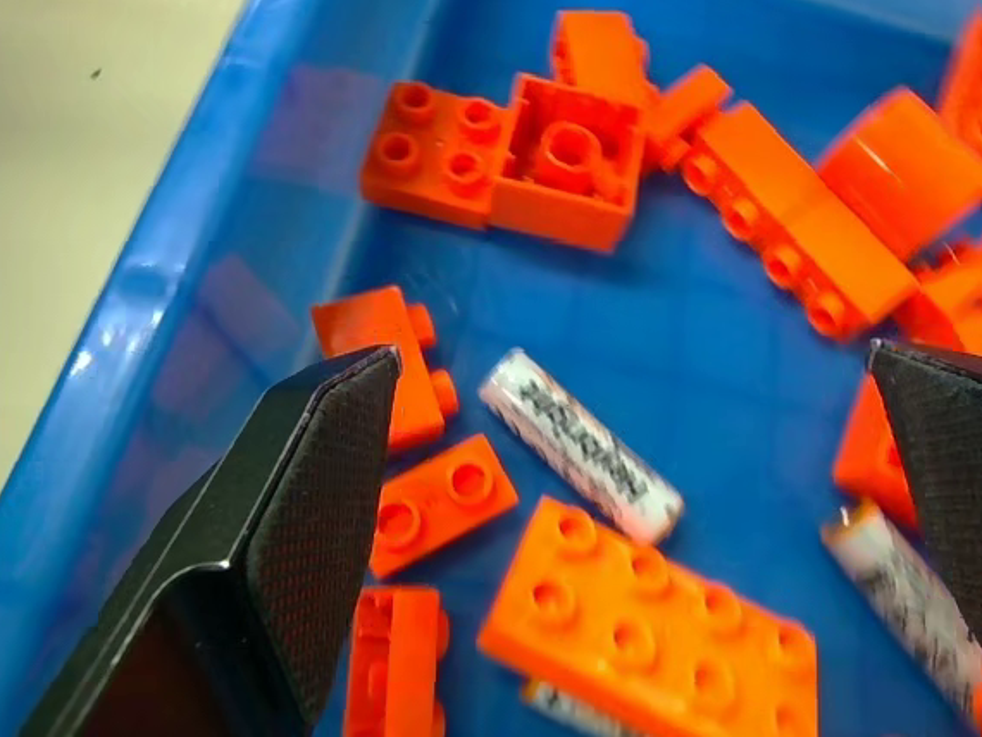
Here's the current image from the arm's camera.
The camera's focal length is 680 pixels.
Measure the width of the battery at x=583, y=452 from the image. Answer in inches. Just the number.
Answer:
0.5
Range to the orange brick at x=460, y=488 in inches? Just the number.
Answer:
5.3
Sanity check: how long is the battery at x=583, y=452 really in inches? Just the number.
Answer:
1.8
